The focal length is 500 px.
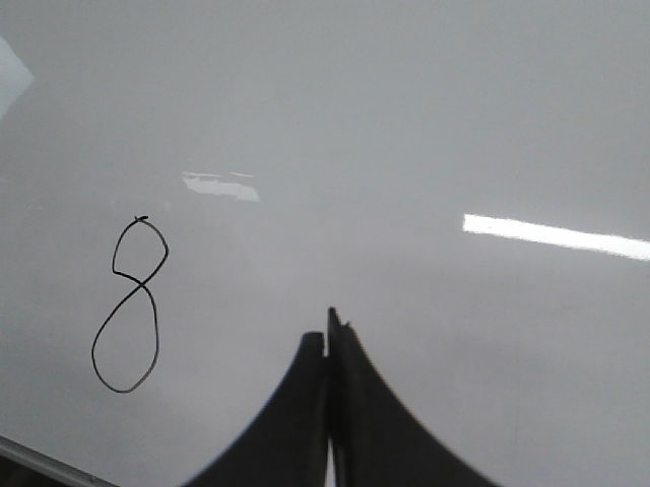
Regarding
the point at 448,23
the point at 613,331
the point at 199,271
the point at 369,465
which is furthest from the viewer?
the point at 199,271

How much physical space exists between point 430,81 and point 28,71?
413mm

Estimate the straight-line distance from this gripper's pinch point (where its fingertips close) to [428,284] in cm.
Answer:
27.2

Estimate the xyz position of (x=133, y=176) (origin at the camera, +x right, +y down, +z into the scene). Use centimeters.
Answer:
(-17.9, -5.3, 47.7)

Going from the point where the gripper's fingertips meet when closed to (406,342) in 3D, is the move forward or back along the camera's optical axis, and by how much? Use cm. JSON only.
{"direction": "forward", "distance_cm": 26.3}

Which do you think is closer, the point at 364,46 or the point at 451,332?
the point at 451,332

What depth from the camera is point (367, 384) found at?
8.8 centimetres

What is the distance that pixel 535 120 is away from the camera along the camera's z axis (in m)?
0.36

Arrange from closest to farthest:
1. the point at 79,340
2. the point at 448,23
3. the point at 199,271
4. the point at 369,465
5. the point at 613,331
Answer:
the point at 369,465 → the point at 613,331 → the point at 448,23 → the point at 199,271 → the point at 79,340

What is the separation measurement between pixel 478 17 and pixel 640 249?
199 mm

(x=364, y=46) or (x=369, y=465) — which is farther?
(x=364, y=46)

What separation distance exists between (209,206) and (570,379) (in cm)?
31.4

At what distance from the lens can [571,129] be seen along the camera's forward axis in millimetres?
351

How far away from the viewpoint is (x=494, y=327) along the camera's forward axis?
1.179 feet

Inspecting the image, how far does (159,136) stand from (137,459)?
0.30 metres

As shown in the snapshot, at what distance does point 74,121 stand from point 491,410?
0.46m

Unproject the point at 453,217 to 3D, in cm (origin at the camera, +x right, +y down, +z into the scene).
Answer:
(9.8, -1.1, 37.4)

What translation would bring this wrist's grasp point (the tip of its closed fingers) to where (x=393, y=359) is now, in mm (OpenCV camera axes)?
(52, 66, 265)

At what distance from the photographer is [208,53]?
0.45m

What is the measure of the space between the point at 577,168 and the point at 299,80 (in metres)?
0.23

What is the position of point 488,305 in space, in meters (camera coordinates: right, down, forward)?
(0.120, 0.053, 0.362)

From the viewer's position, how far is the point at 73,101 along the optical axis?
1.647 ft

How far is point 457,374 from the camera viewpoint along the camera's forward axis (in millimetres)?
364

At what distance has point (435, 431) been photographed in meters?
0.37

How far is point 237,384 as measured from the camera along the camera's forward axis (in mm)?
430

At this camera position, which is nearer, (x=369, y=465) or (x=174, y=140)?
(x=369, y=465)

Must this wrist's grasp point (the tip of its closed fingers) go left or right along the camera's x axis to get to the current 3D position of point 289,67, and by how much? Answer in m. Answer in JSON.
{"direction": "left", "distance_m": 0.030}
